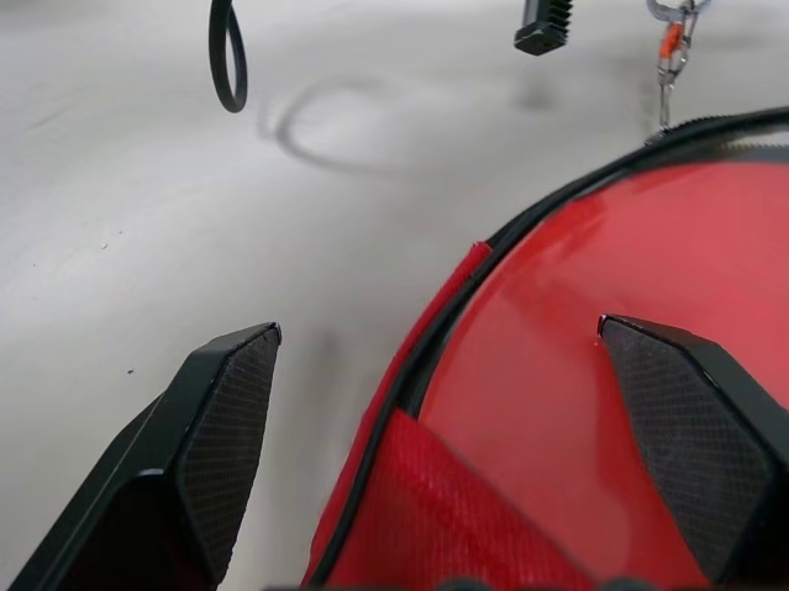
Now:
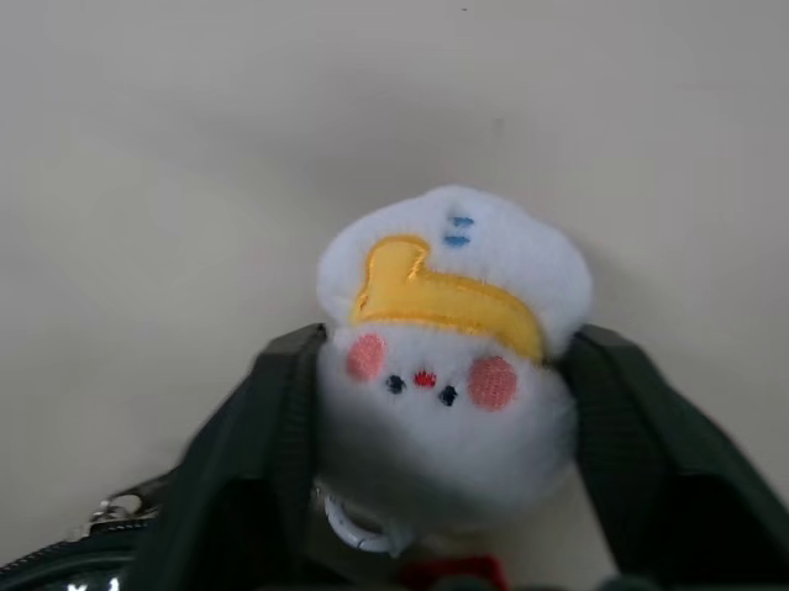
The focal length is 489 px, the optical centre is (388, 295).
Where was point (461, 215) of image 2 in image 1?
out of view
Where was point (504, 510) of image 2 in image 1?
out of view
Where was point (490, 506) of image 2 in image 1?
out of view
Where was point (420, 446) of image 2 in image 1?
out of view
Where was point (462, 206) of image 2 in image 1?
out of view
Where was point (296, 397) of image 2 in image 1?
on the gripper
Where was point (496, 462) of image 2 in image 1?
out of view
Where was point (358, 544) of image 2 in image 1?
out of view
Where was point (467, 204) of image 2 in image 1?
out of view
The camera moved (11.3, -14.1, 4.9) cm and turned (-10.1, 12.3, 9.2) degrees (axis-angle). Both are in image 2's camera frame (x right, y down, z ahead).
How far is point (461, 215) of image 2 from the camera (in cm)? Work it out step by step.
Same point in image 1: out of view, so can't triangulate
Depth by eye ≈ 9.2 cm
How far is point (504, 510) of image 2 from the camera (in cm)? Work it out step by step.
Same point in image 1: out of view, so can't triangulate
Depth by eye ≈ 8.1 cm
